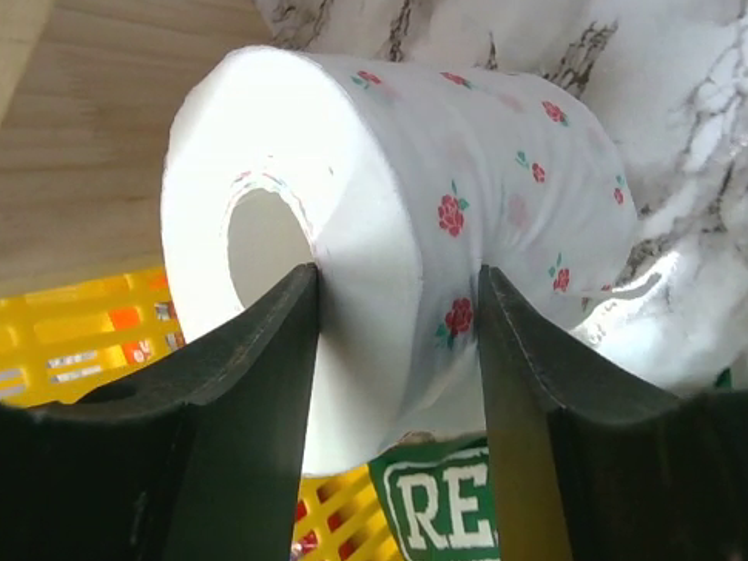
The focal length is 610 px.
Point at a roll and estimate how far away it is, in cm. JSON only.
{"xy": [401, 176], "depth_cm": 12.7}
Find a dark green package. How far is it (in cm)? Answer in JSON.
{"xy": [432, 484], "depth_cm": 28.0}
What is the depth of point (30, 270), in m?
0.189
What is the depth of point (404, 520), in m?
0.291
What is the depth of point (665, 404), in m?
0.069
